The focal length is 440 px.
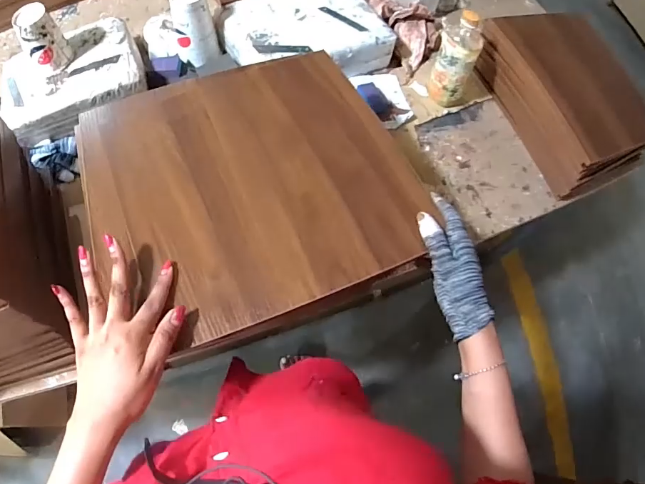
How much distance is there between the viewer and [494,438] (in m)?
0.377

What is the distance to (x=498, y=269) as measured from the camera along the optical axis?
1.536 meters

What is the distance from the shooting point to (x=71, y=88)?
2.091 ft

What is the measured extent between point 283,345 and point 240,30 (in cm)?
102.5

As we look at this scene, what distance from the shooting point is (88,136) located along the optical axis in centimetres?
50.5

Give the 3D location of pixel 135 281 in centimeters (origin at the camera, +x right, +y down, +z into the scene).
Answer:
(-19.4, 4.1, 42.7)

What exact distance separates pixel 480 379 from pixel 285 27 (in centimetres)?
63.8

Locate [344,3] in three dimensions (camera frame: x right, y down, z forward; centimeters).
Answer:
(7.3, -45.5, 76.5)

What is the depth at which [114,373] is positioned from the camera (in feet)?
1.127

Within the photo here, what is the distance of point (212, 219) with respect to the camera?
18.25 inches

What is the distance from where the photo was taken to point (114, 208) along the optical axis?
462 mm

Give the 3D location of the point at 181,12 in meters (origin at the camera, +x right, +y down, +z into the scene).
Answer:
(-0.215, -0.404, 0.662)

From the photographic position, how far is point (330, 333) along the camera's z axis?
1.503 m

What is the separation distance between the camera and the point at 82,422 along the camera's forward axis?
325 mm
